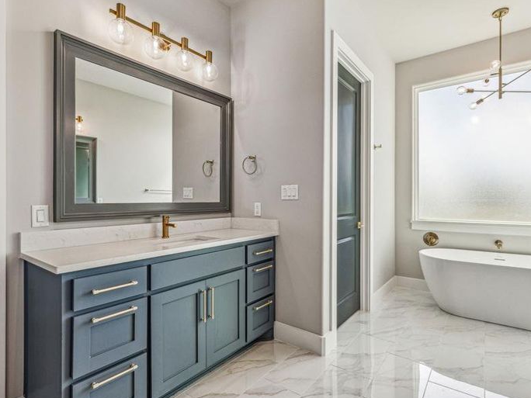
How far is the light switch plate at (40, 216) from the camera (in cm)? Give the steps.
Edges: (40, 204), (40, 227)
Real span ≈ 11.6 cm
Apparent span = 227 − 204 = 23 px
Focal length ≈ 300 px
Distance = focal length × real span / apparent span = 300 × 11.6 / 23 = 151.3 cm
